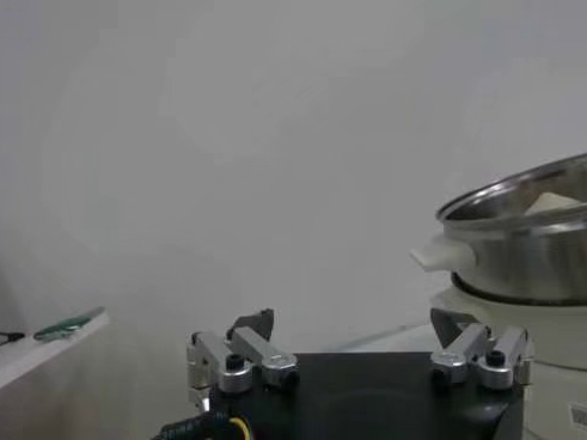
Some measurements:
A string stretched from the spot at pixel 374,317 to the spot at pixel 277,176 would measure 12 inches.
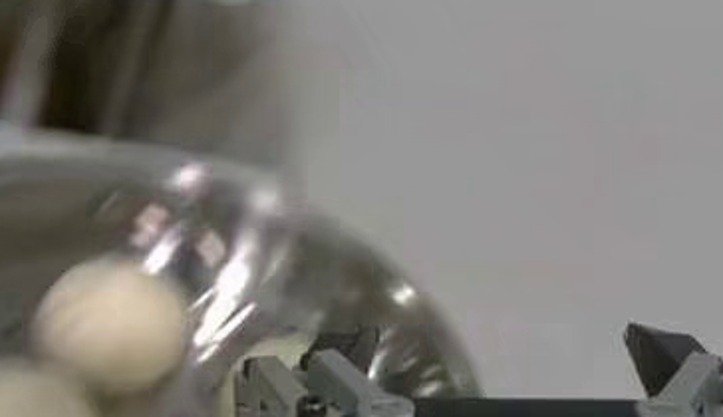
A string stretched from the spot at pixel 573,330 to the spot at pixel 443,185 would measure 9 inches.
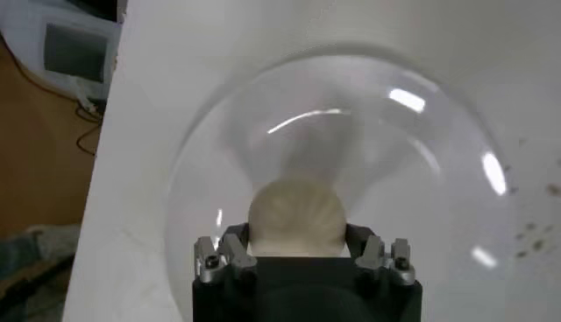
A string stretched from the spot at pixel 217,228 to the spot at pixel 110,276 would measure 5 inches.
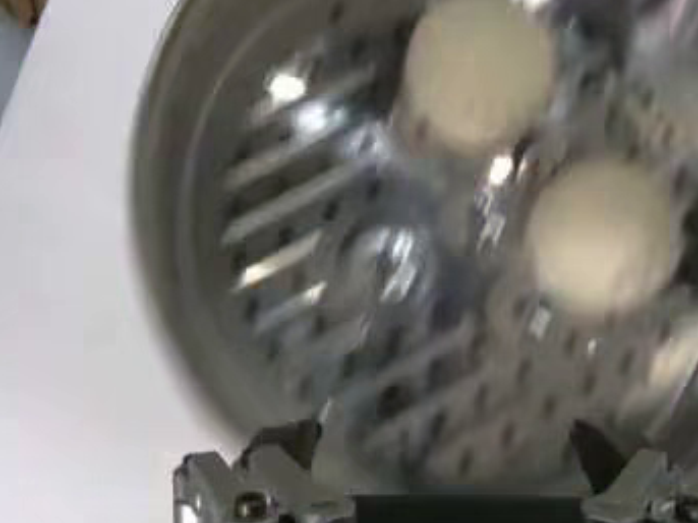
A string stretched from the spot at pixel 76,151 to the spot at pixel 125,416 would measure 7 inches.
